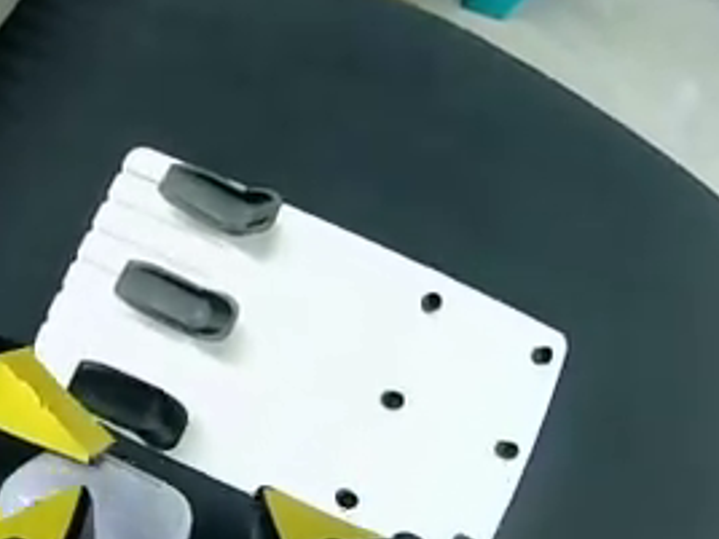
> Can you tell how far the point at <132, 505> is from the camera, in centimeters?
12.3 cm or so.
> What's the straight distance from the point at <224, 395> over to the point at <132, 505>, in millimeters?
It comes to 178 mm.
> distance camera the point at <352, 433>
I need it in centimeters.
The point at <352, 433> sits about 30.9 cm away.
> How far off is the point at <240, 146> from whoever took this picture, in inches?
Its depth is about 13.4 in.
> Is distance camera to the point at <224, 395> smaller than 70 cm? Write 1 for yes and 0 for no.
1
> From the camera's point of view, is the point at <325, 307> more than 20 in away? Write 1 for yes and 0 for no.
0
